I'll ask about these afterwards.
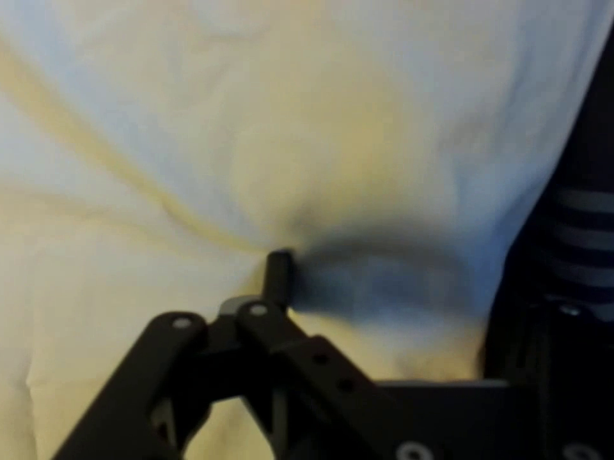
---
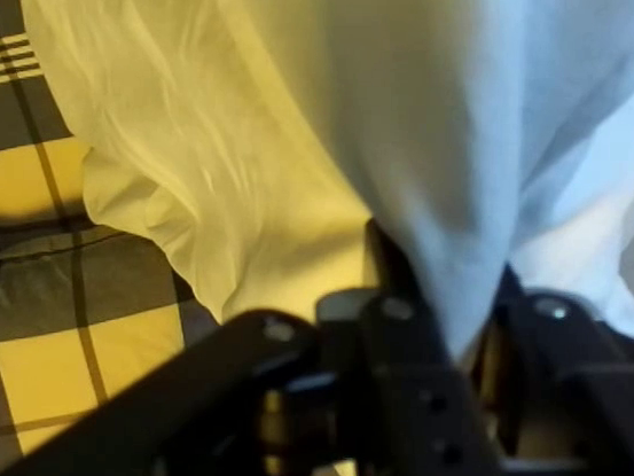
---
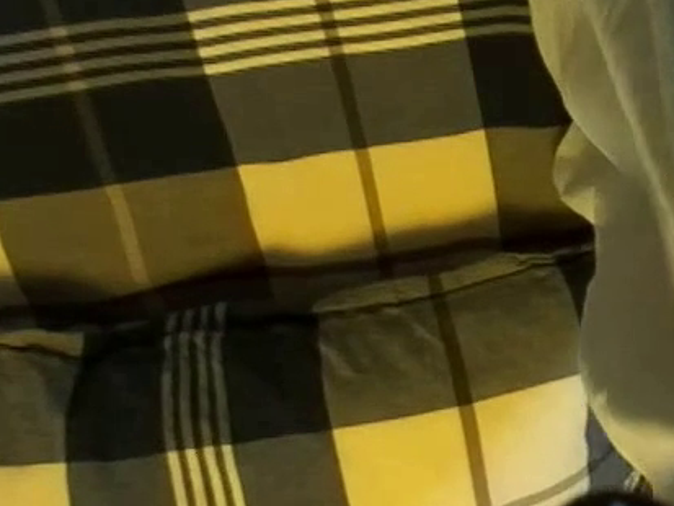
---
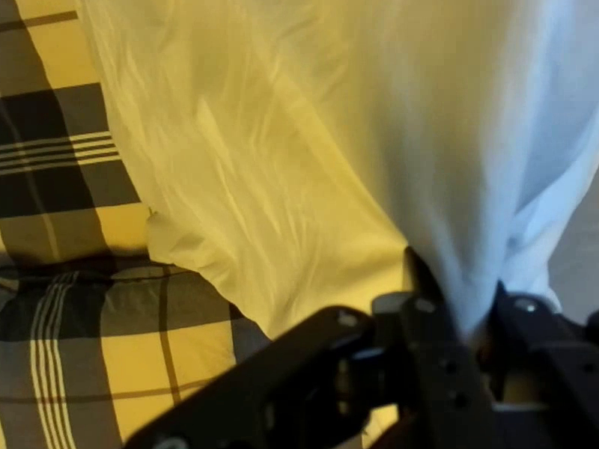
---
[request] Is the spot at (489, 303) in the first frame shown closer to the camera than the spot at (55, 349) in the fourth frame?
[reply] yes
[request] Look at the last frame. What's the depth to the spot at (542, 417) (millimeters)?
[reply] 91
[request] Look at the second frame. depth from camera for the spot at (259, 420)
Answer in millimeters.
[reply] 118
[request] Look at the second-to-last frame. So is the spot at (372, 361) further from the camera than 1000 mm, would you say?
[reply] no
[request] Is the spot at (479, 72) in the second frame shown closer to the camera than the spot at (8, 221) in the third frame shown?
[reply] yes
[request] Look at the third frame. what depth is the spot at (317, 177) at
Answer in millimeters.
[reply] 796
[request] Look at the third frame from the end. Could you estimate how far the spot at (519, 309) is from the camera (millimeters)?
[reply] 133
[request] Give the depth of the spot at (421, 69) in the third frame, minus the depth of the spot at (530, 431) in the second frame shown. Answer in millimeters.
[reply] 634
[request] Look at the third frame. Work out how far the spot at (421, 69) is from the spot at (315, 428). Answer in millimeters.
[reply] 230
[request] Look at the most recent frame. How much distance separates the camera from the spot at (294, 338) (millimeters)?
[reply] 114
